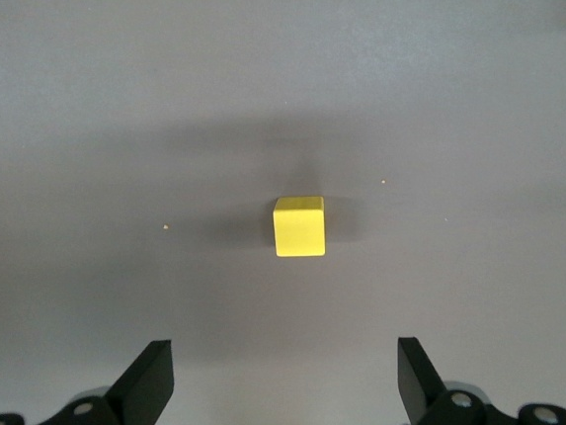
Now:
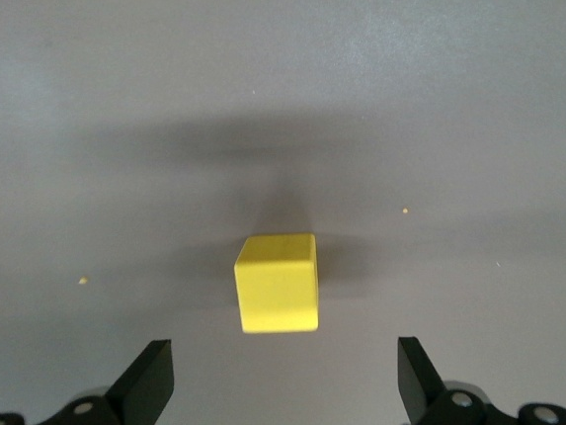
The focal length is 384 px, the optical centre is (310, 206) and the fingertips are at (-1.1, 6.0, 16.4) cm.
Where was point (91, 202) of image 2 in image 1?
[172, 173]
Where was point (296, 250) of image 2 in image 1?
[312, 204]
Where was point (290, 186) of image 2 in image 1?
[307, 164]
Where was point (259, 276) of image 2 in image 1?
[288, 218]
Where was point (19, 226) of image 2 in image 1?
[123, 190]
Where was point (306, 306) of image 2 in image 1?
[318, 239]
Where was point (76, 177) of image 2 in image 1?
[162, 157]
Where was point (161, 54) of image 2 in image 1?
[224, 77]
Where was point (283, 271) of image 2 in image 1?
[303, 216]
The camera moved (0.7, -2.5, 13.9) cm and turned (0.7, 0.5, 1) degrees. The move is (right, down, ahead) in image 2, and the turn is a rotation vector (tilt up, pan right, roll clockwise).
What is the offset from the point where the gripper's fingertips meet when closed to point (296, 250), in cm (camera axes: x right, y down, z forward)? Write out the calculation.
Same point in image 1: (312, 204)
Lens distortion: small
Corrected for the turn = (312, 204) rotated by (-0.7, -0.5, -1) degrees = (309, 209)
Disparity in y = 209 - 250 = -41 px
Pixels from centre = 209 - 206 = 3 px
Depth = (focal length * move down - pixels from centre * move ahead) / disparity = (384 * (-2.5) - 3 * 13.9) / (-41) = (-960 - 41.7) / (-41) = -1001.7 / (-41) = 24.4 cm
Right of the camera = (x - centre x) * depth / focal length = (296 - 310) * 24.4 / 384 = -0.9 cm
Down from the camera = (y - centre y) * depth / focal length = (250 - 206) * 24.4 / 384 = 2.8 cm
From the fingertips = (right, down, depth) - fingertips = (-0.9, 2.8, 24.4) - (-1.1, 6.0, 16.4) = (0.2, -3.2, 8.0) cm
Between the fingers? no
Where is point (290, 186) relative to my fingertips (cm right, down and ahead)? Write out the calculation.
Same point in image 1: (307, 164)
Lens distortion: small
Corrected for the turn = (307, 164) rotated by (-0.7, -0.5, -1) degrees = (303, 169)
Disparity in y = 169 - 186 = -17 px
Pixels from centre = 169 - 206 = -37 px
Depth = (focal length * move down - pixels from centre * move ahead) / disparity = (384 * (-2.5) - (-37) * 13.9) / (-17) = (-960 - (-514.3)) / (-17) = -445.7 / (-17) = 26.2 cm
Right of the camera = (x - centre x) * depth / focal length = (290 - 310) * 26.2 / 384 = -1.4 cm
Down from the camera = (y - centre y) * depth / focal length = (186 - 206) * 26.2 / 384 = -1.4 cm
From the fingertips = (right, down, depth) - fingertips = (-1.4, -1.4, 26.2) - (-1.1, 6.0, 16.4) = (-0.3, -7.4, 9.8) cm
Between the fingers? no
